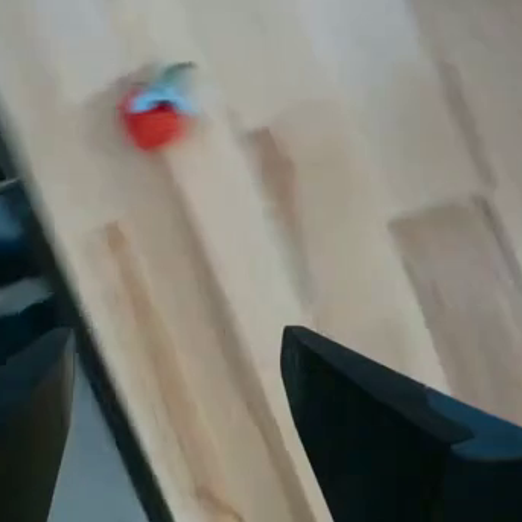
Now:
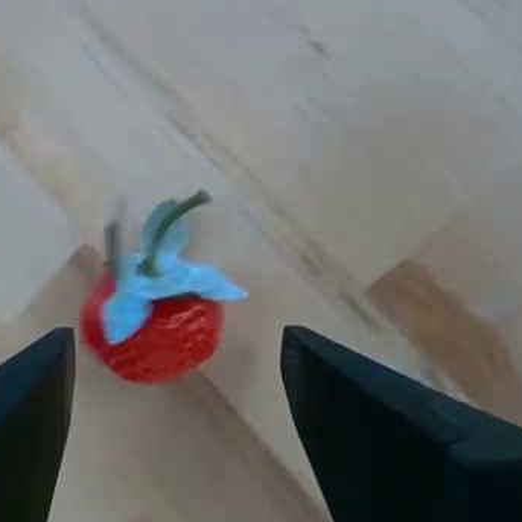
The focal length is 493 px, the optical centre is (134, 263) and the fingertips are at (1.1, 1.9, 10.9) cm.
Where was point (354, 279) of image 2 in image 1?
[244, 125]
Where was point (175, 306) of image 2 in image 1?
[164, 107]
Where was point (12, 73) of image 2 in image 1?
out of view
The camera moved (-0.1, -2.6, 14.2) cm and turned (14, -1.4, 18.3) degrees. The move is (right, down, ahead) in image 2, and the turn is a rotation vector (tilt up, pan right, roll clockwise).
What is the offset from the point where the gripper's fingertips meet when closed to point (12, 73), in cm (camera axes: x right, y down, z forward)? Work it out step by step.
Same point in image 1: out of view, so can't triangulate
Depth by eye ~ 14.7 cm
Right of the camera = (x - centre x) * depth / focal length = (12 - 134) * 14.7 / 493 = -3.6 cm
Down from the camera = (y - centre y) * depth / focal length = (73 - 263) * 14.7 / 493 = -5.7 cm
Offset = (right, down, depth) - fingertips = (-3.6, -5.7, 14.7) - (1.1, 1.9, 10.9) = (-4.7, -7.6, 3.8) cm
Between the fingers? no
